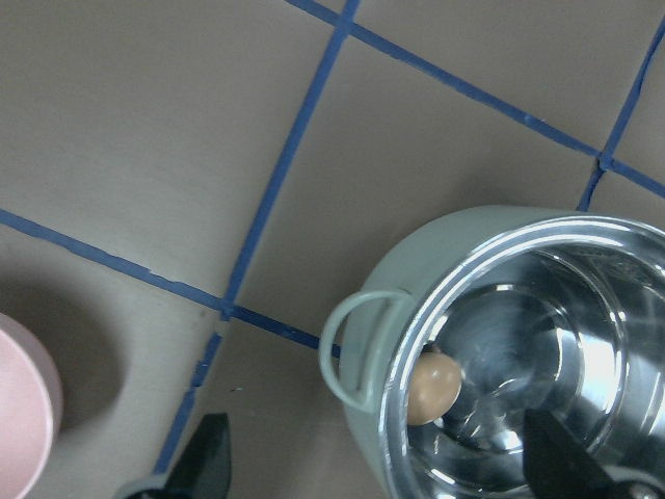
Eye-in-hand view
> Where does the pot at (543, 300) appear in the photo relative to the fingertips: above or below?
above
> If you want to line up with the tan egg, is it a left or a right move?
right
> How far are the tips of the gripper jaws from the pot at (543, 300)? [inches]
approx. 10.1 inches
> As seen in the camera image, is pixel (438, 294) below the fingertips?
no
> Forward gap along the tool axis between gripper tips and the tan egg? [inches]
approx. 6.3 inches
